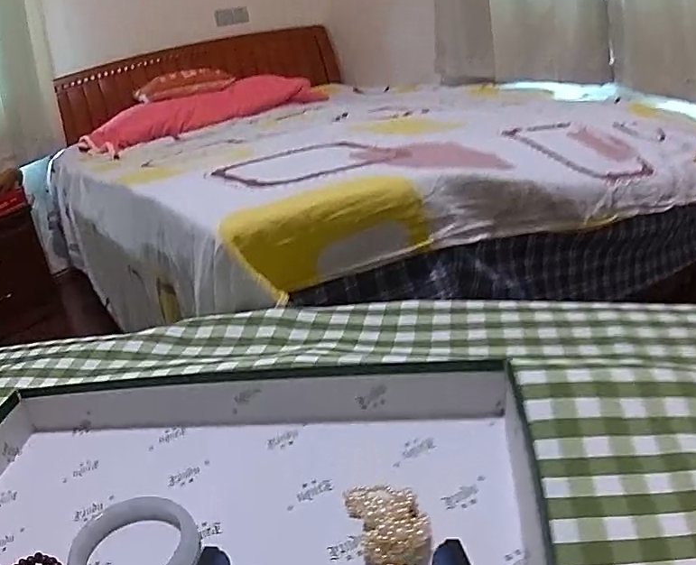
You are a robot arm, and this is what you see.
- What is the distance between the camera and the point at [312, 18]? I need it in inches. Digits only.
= 108.2
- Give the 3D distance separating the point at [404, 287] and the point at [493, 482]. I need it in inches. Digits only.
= 13.9
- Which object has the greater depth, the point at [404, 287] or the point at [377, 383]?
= point at [404, 287]
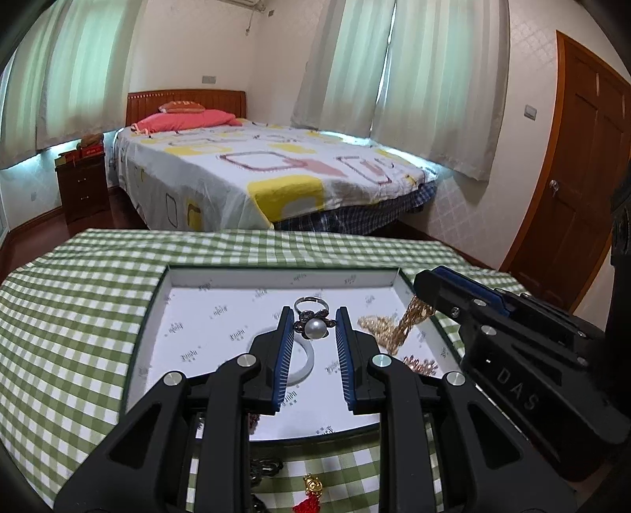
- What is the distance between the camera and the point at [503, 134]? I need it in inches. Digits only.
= 41.9
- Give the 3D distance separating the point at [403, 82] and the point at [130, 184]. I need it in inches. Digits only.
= 73.8
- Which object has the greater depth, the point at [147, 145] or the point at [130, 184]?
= point at [130, 184]
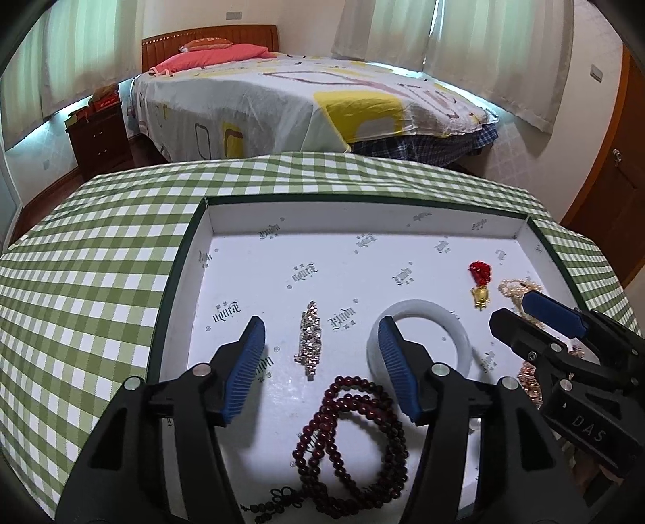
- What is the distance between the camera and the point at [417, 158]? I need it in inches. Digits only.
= 21.5
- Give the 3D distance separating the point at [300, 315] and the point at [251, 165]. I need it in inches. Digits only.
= 8.0
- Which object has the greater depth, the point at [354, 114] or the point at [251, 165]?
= point at [354, 114]
